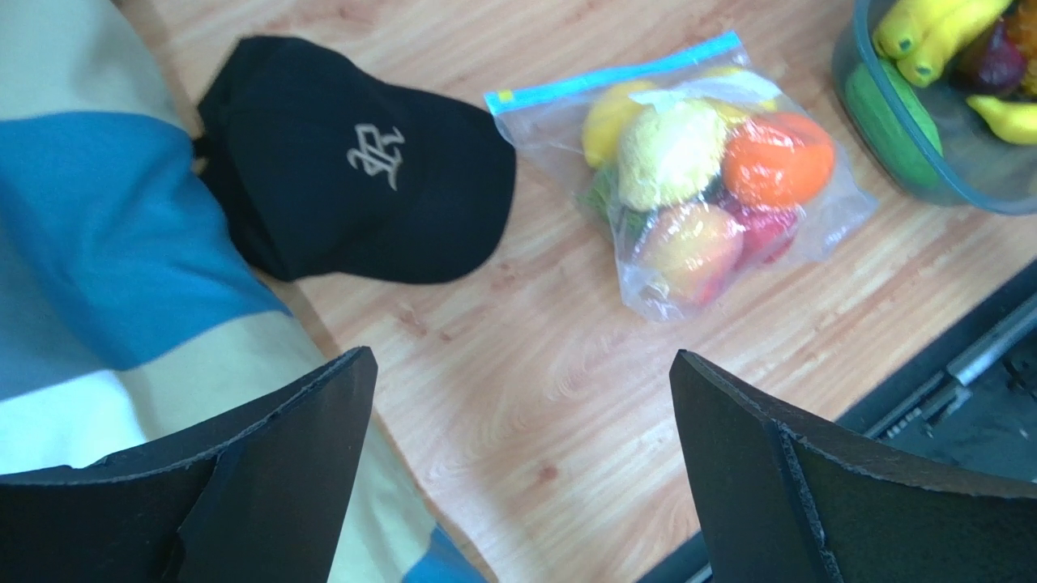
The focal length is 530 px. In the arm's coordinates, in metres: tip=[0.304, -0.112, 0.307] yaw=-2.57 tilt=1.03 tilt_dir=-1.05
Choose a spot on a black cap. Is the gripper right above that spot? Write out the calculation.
Black cap: pixel (358, 175)
Where the gripper would land: (493, 373)
Offset right in the picture ~ -0.100 m
Offset up in the picture ~ 0.137 m
Picture right, in the arm's axes = (cos(yaw), sin(yaw)) = (cos(-2.57), sin(-2.57)) = (-0.841, -0.541)
Picture up, in the arm's axes = (-sin(yaw), cos(yaw)) = (0.541, -0.841)
Move = offset right * picture right + offset up * picture up = -0.100 * (-0.841, -0.541) + 0.137 * (0.541, -0.841) = (0.158, -0.061) m
Target = tip + move = (0.304, -0.112) + (0.158, -0.061) = (0.462, -0.173) m
Distance to move = sqrt(0.158**2 + (-0.061)**2) = 0.169 m
Lined up (within 0.02 m)? 0.169 >= 0.02, so no
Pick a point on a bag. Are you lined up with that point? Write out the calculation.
Bag: pixel (697, 163)
Where the gripper would land: (493, 373)
Offset right in the picture ~ 0.134 m
Offset up in the picture ~ 0.143 m
Picture right, in the arm's axes = (cos(yaw), sin(yaw)) = (cos(-2.57), sin(-2.57)) = (-0.841, -0.541)
Picture up, in the arm's axes = (-sin(yaw), cos(yaw)) = (0.541, -0.841)
Move = offset right * picture right + offset up * picture up = 0.134 * (-0.841, -0.541) + 0.143 * (0.541, -0.841) = (-0.035, -0.193) m
Target = tip + move = (0.304, -0.112) + (-0.035, -0.193) = (0.269, -0.305) m
Distance to move = sqrt((-0.035)**2 + (-0.193)**2) = 0.196 m
Lined up (within 0.02 m)? 0.196 >= 0.02, so no
